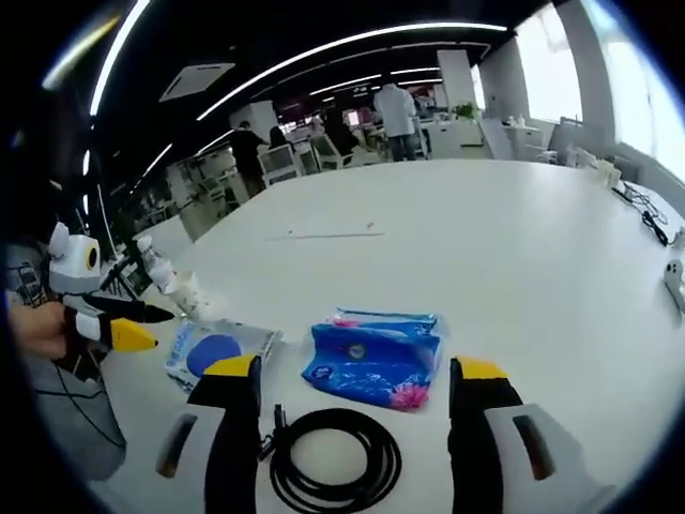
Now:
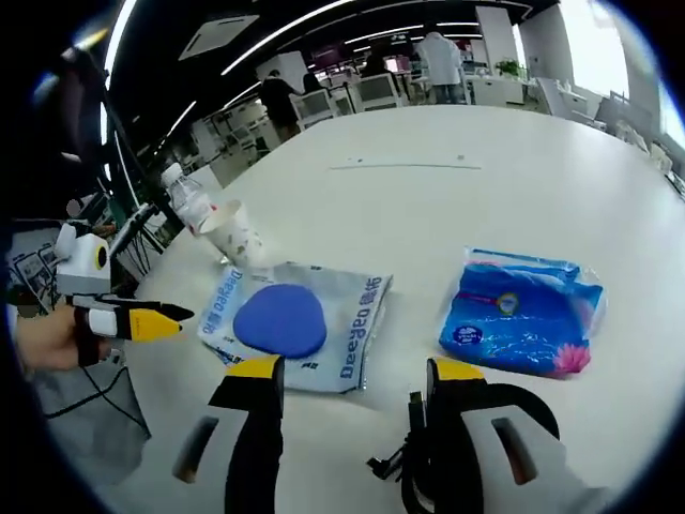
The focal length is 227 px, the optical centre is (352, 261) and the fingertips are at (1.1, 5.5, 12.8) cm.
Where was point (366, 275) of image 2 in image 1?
[267, 330]
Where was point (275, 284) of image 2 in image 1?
[214, 334]
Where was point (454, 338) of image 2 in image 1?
[312, 375]
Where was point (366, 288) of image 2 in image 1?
[265, 339]
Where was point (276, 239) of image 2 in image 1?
[220, 299]
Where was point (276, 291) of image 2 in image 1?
[215, 339]
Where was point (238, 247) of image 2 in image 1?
[191, 306]
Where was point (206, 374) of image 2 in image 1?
[169, 395]
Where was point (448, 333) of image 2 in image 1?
[309, 370]
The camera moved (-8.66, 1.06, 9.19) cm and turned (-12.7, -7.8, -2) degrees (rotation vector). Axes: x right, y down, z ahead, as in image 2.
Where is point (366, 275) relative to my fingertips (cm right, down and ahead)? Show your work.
Match in image 1: (267, 330)
Lens distortion: too large to triangulate
Depth ≈ 20.4 cm
Right of the camera = (x - centre x) · depth / focal length = (366 - 352) · 20.4 / 227 = 1.3 cm
Down from the camera = (y - centre y) · depth / focal length = (275 - 261) · 20.4 / 227 = 1.3 cm
From the fingertips = (right, down, depth) - fingertips = (1.3, 1.3, 20.4) - (1.1, 5.5, 12.8) = (0.2, -4.2, 7.6) cm
Between the fingers? no
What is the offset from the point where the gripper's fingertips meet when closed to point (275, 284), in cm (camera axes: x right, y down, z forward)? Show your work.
Match in image 1: (214, 334)
Lens distortion: too large to triangulate
Depth ≈ 24.3 cm
Right of the camera ≈ -8.6 cm
Down from the camera ≈ 2.6 cm
From the fingertips = (right, down, depth) - fingertips = (-8.6, 2.6, 24.3) - (1.1, 5.5, 12.8) = (-9.7, -2.9, 11.5) cm
Between the fingers? no
